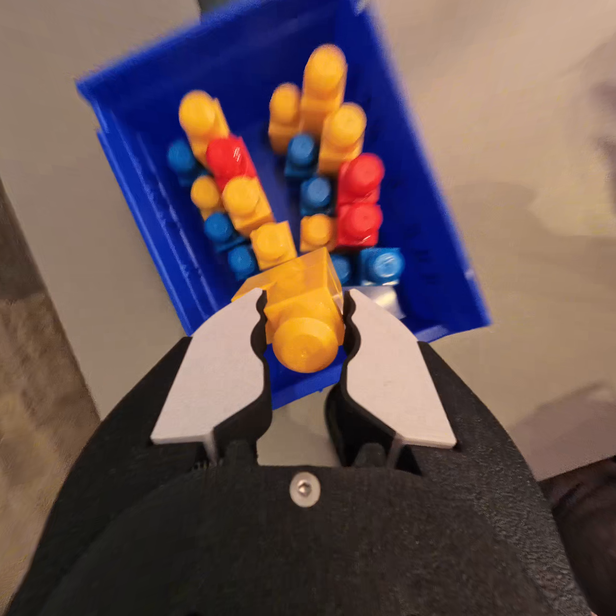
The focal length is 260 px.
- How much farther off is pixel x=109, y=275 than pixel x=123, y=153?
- That's about 9.0 cm.
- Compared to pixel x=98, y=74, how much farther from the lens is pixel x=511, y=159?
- Something like 10.3 cm.
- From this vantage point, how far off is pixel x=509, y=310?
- 29.5 cm or so.
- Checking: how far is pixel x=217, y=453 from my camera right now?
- It's roughly 6.4 cm from the lens.
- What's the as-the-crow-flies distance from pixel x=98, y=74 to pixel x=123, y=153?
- My estimate is 4.8 cm.
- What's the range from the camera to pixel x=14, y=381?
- The camera is 103.7 cm from pixel x=14, y=381.
